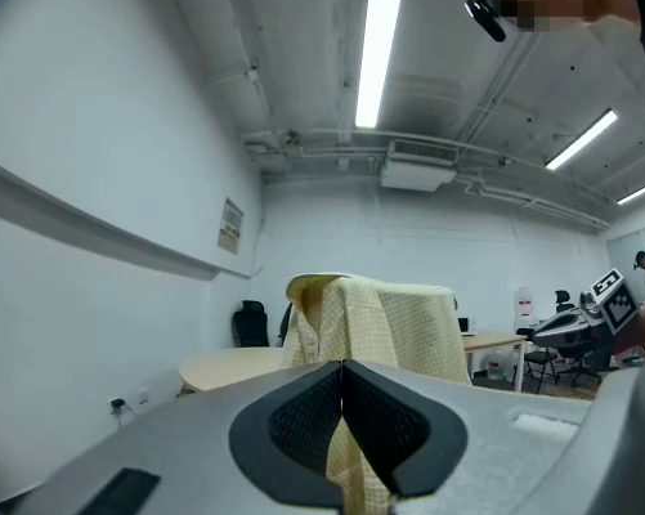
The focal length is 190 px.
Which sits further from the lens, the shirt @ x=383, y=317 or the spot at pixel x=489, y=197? The spot at pixel x=489, y=197.
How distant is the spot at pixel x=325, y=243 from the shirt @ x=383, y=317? About 9 ft.
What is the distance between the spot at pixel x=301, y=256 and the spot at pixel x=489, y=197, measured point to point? About 12 ft.
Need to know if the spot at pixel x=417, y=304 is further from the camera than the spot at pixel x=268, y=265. Nope.
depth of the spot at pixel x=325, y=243 About 9 ft.
